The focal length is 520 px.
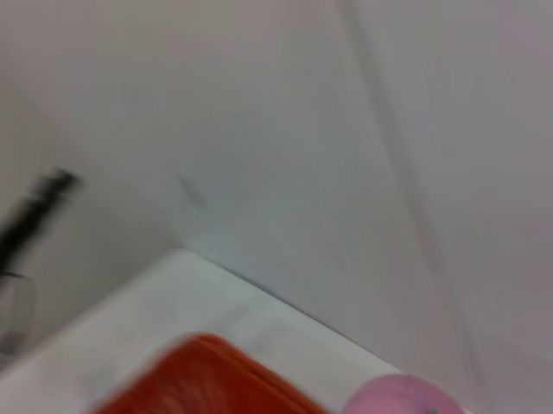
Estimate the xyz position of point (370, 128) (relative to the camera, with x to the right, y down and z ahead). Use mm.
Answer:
(59, -54, 351)

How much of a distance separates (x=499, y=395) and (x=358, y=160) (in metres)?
0.242

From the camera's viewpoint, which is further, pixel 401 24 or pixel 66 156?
pixel 66 156

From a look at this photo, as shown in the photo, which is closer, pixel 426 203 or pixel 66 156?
pixel 426 203

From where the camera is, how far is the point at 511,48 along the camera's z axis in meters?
0.245

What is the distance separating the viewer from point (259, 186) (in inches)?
20.97

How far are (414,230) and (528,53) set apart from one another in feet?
0.563

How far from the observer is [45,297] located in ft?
3.697

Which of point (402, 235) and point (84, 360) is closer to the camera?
point (402, 235)

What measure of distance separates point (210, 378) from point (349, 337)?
6.56 inches

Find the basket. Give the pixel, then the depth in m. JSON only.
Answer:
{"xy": [203, 379], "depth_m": 0.605}

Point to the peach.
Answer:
(399, 396)

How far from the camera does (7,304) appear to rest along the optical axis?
1084mm

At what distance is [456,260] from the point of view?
14.71 inches

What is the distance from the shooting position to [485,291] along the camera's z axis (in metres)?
0.373

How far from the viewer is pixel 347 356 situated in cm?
59.5

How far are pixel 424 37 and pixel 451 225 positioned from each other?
0.134 metres

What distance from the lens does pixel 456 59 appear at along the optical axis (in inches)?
10.62

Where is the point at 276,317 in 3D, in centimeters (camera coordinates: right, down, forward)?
(-0.8, 14.4, 68.6)
